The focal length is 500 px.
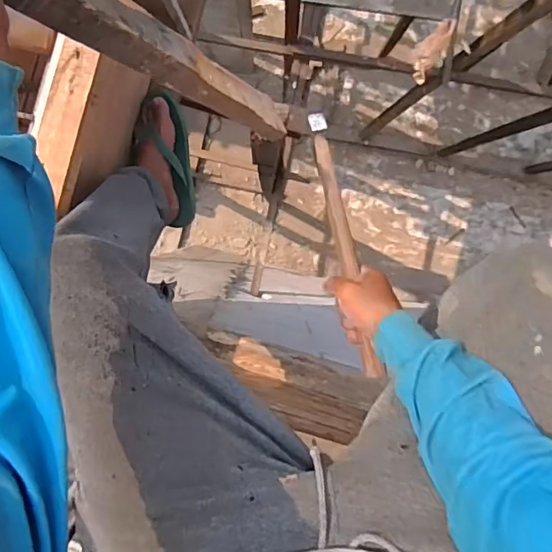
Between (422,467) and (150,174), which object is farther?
(150,174)

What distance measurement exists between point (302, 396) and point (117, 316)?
1.630 feet

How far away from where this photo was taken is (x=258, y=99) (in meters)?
0.62

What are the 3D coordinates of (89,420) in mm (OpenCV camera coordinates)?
(-171, 124, 461)

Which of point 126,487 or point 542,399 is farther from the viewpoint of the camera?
point 542,399

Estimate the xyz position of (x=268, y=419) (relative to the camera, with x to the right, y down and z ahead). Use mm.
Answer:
(-16, 137, 558)

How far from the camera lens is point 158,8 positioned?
0.68 metres

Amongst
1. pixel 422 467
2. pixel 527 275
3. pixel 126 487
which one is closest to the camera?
pixel 126 487

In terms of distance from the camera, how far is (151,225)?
2.320ft

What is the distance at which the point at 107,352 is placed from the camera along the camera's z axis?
18.03 inches

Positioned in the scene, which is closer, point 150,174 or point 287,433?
point 287,433

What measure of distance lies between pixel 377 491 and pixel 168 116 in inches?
25.24

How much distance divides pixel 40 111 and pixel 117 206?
158mm

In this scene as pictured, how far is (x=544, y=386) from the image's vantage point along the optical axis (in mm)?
547

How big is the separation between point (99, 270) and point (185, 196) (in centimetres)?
44.2

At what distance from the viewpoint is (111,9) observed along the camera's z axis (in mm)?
353

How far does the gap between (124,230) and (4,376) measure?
1.159 feet

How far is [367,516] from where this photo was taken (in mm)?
498

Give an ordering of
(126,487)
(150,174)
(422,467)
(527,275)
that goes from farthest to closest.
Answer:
1. (150,174)
2. (527,275)
3. (422,467)
4. (126,487)

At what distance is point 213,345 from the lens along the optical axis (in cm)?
94.5

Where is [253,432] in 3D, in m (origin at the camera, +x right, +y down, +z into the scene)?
(-0.030, 0.146, 0.541)

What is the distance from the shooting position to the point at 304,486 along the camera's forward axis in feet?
1.64

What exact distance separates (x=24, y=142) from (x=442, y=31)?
582 mm
